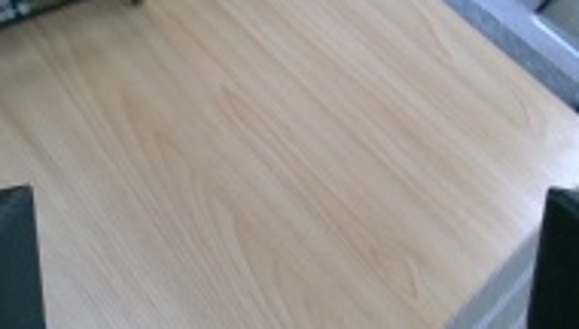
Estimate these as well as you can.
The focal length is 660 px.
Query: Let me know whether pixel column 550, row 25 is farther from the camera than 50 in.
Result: yes
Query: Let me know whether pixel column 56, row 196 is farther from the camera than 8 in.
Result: yes
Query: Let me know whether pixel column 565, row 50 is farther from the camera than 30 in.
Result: yes
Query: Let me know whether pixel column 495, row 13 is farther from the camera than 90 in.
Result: no
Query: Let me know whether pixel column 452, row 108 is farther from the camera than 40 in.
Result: no
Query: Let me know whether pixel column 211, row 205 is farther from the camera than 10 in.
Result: yes
